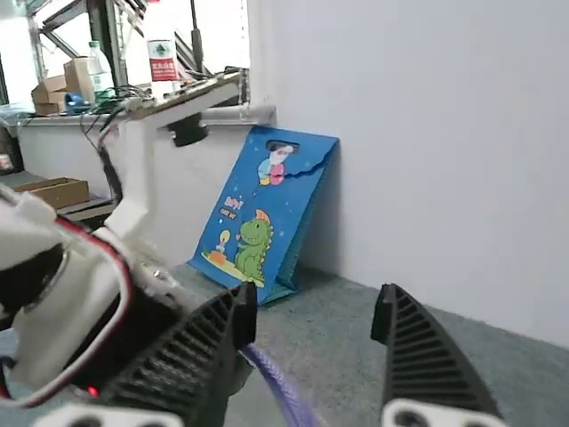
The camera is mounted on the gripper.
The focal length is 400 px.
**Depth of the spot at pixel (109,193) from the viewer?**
roughly 46.6in

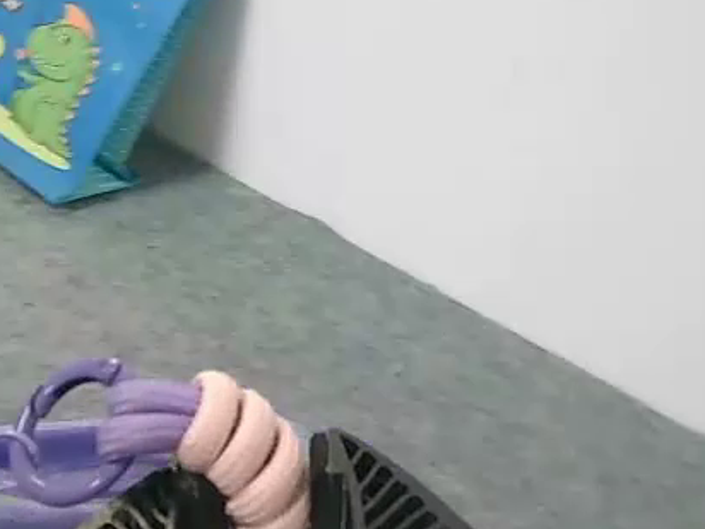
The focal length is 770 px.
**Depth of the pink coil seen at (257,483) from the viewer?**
roughly 4.8in

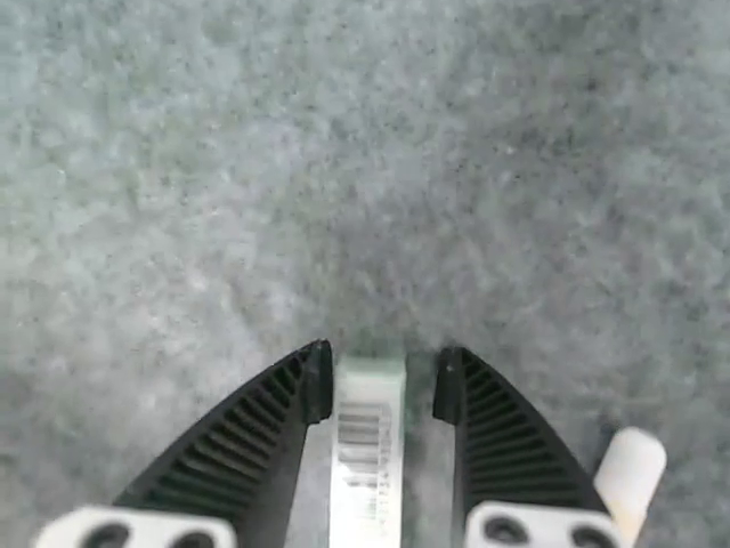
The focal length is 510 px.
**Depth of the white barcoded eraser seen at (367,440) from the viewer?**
roughly 4.5in

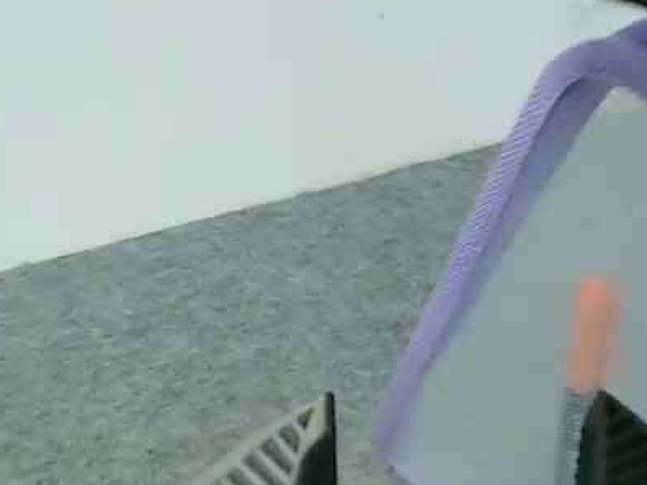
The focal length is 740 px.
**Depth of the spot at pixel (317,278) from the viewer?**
roughly 19.8in

